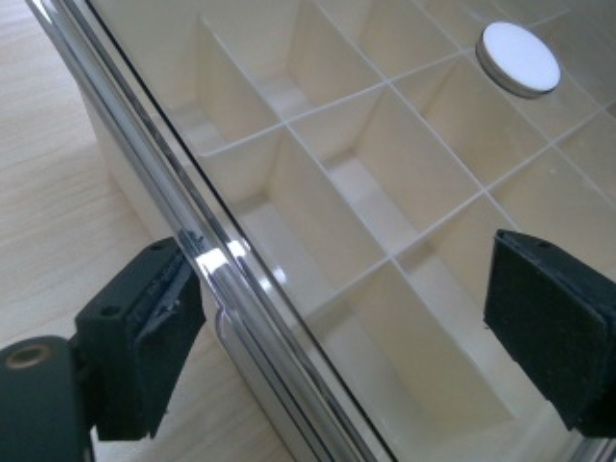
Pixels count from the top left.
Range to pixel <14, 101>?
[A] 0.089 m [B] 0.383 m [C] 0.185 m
C
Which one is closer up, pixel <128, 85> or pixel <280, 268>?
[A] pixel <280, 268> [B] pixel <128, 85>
B
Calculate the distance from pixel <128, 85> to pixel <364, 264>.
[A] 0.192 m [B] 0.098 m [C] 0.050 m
B
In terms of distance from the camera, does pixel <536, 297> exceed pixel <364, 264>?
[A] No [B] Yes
A
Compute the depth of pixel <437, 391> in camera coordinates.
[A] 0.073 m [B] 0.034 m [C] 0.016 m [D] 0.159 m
D
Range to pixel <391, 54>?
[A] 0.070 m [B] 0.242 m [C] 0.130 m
B
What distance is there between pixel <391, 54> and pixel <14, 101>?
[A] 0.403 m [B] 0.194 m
B
